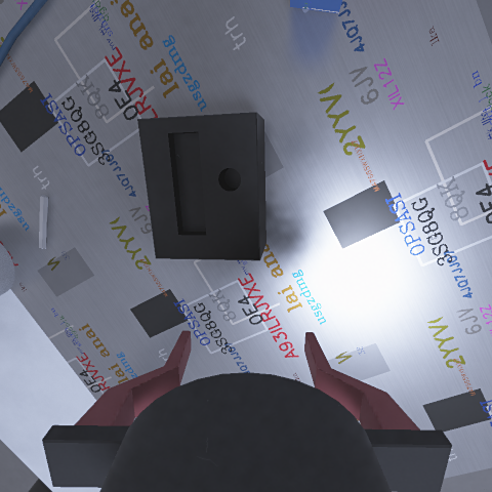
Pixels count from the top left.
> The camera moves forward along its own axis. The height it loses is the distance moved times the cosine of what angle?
19°.
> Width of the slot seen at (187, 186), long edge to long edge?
0.6 inches.
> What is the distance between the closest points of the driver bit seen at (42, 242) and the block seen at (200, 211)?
3.5 inches.
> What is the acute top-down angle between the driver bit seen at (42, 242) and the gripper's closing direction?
76°.
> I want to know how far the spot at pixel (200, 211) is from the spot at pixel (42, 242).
5.2 inches.
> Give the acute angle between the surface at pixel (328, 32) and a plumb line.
90°.
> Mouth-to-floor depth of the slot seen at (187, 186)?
0.3 inches.
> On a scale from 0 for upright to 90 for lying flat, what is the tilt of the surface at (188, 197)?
90°.
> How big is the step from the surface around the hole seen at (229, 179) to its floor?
0.5 inches.
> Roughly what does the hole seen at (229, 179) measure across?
0.5 inches.
